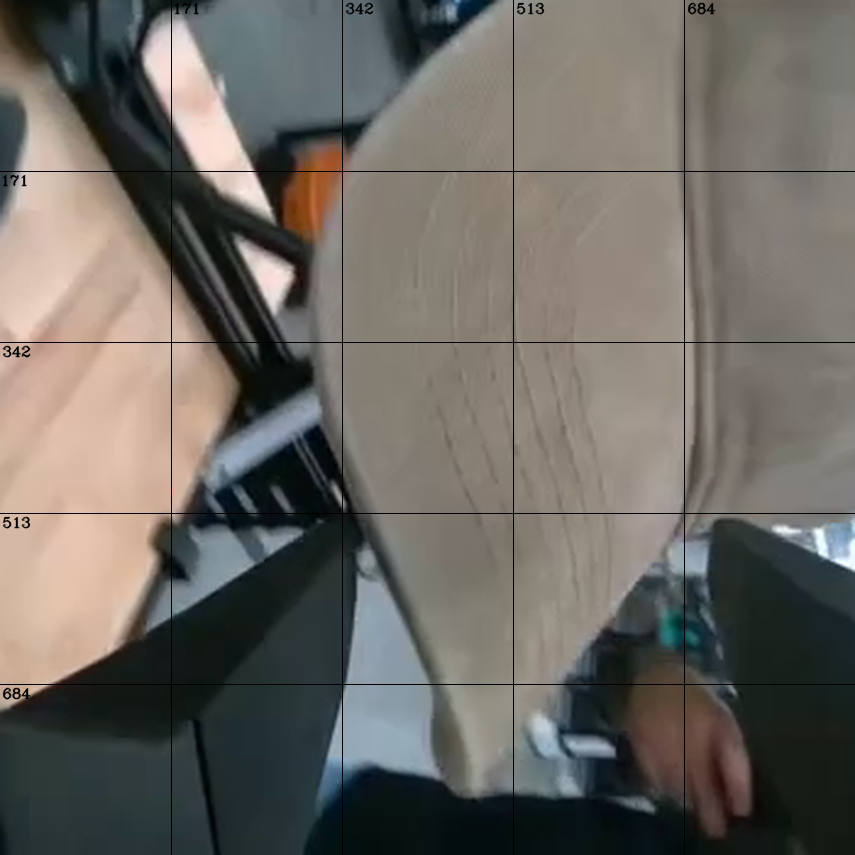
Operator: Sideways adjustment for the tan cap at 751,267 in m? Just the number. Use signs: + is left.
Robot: -0.053
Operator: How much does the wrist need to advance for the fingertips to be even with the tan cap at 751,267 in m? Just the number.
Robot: 0.080
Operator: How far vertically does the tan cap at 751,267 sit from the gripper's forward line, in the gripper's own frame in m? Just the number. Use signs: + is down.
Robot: -0.028
